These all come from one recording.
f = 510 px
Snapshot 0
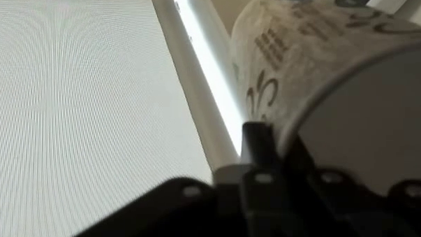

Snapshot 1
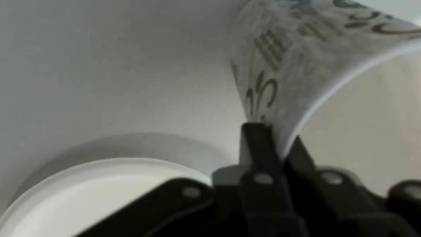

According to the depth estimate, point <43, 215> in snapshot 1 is 28 cm from the camera.
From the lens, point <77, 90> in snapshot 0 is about 71 cm away.
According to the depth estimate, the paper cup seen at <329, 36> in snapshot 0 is 17 cm from the camera.
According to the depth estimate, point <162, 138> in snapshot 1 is 28 cm from the camera.
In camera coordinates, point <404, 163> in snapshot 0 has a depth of 17 cm.
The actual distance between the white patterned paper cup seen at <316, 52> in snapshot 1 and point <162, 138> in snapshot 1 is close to 13 cm.
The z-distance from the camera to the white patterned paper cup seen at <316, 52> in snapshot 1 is 16 cm.
